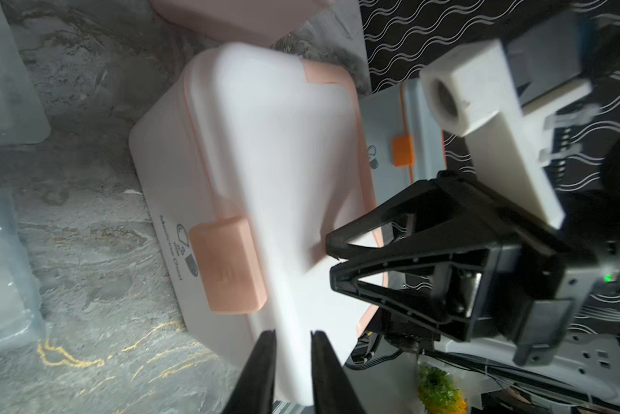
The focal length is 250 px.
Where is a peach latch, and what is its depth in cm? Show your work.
Pixel: (229, 263)
Edges: (215, 220), (242, 313)
Span in the image = √((242 − 215)² + (313 − 220)²) = 97 px
Real span ≈ 5.2 cm
Depth = focal length × real span ÷ span in the image = 250 × 5.2 ÷ 97 = 13.4 cm
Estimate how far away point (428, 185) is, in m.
0.162
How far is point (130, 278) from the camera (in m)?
0.213
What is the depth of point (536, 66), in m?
0.100
